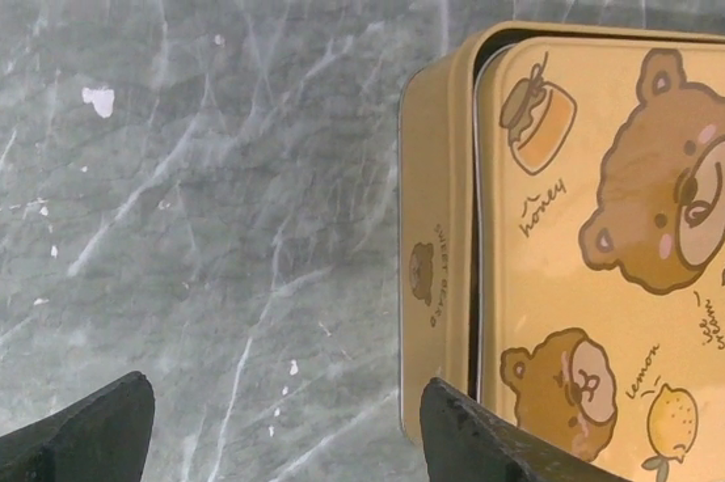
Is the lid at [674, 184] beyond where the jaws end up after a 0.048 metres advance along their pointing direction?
yes
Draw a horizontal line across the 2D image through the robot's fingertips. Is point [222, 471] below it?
yes
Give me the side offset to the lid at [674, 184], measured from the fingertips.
0.145 metres right
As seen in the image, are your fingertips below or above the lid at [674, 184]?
below
